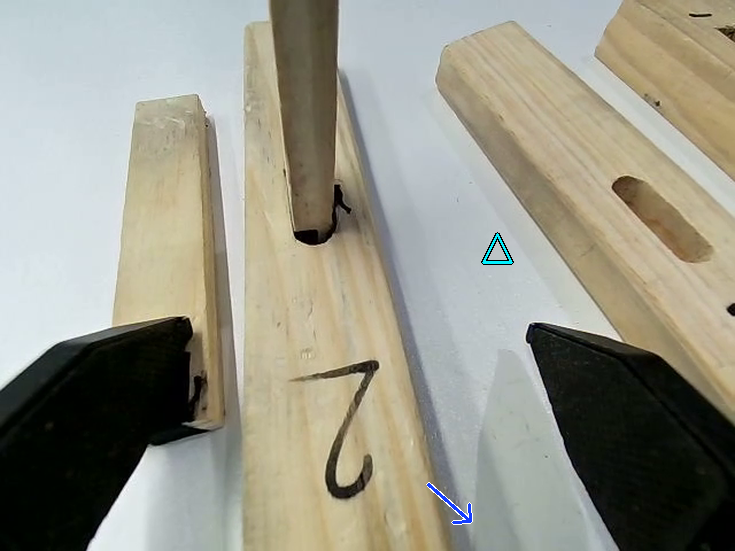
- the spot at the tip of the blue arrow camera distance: 3.3 inches
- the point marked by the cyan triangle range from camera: 4.8 inches
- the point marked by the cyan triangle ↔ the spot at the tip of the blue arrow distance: 3.3 inches
